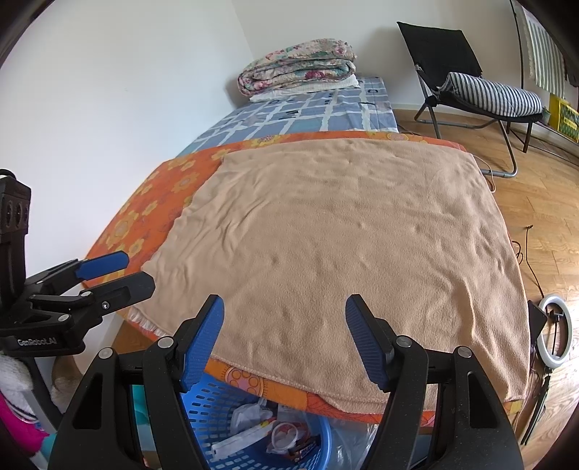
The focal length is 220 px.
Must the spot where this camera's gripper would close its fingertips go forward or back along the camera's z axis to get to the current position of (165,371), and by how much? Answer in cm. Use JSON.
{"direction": "back", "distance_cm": 7.3}

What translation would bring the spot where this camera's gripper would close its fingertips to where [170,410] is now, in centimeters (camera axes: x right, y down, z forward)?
(-3.3, 1.0, -8.8)

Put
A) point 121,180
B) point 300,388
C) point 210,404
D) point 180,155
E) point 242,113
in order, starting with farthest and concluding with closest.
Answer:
point 242,113 > point 180,155 > point 121,180 > point 210,404 > point 300,388

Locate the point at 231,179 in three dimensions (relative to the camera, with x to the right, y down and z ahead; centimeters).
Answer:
(-12.7, -14.4, 50.5)

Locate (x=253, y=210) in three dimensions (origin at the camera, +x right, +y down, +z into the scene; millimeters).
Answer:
(-58, -55, 404)

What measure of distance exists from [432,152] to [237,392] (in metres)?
0.671

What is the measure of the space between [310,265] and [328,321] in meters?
0.084

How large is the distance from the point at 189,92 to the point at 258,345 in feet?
4.237

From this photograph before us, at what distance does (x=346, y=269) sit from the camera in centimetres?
28.0

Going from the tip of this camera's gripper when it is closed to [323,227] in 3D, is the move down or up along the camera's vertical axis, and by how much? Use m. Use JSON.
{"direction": "up", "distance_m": 0.056}

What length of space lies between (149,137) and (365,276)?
105.4 centimetres

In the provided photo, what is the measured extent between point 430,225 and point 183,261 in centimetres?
41.4

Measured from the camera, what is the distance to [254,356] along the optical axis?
0.791ft

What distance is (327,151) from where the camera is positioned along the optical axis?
0.484 metres

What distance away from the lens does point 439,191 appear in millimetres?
320

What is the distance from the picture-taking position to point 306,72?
3.370 feet

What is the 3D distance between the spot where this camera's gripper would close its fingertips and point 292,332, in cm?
13.7

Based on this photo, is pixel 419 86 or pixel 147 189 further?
pixel 419 86

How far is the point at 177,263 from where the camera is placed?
0.368 metres

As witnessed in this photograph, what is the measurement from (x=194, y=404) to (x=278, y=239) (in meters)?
0.327

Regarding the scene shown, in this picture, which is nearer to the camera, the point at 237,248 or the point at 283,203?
the point at 237,248

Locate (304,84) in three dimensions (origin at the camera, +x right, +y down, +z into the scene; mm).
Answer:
(116, -931, 1088)

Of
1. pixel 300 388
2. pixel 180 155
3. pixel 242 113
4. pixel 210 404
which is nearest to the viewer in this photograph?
pixel 300 388

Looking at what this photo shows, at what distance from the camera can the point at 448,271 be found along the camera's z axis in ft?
0.755

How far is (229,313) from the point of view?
284 millimetres

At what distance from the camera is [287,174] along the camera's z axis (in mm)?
455

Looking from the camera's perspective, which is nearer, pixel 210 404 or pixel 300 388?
pixel 300 388
